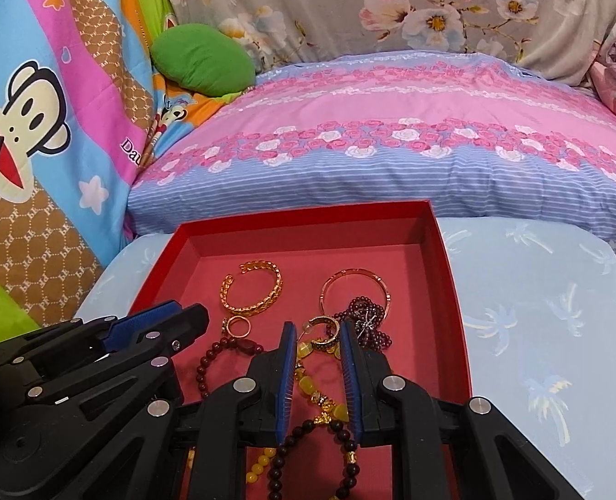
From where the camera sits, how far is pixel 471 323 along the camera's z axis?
177 millimetres

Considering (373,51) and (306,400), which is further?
(373,51)

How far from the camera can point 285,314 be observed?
22.4cm

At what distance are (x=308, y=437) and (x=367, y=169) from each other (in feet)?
0.858

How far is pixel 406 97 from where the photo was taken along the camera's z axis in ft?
1.531

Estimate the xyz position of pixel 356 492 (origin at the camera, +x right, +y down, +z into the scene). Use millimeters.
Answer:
(26, 139, 117)

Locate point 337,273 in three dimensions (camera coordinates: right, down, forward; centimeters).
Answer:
(2.5, 2.0, 23.9)

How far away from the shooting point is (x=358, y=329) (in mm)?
185

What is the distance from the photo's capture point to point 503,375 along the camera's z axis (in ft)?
0.466

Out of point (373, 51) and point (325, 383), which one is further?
point (373, 51)

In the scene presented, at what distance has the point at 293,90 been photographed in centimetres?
63.3

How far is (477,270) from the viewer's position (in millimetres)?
208

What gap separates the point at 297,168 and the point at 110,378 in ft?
0.960

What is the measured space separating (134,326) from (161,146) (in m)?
0.507

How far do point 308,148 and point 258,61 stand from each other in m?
0.768

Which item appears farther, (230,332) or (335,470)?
(230,332)

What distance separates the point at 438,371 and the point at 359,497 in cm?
9.5

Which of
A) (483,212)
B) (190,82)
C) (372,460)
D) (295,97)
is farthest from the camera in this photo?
(190,82)

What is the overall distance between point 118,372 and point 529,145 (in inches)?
18.33

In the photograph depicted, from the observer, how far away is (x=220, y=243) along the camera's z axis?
28.1 centimetres

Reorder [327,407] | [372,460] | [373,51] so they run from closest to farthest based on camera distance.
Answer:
[372,460] < [327,407] < [373,51]

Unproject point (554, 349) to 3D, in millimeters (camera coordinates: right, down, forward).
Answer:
(179, 71, 138)

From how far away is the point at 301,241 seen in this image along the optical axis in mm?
263
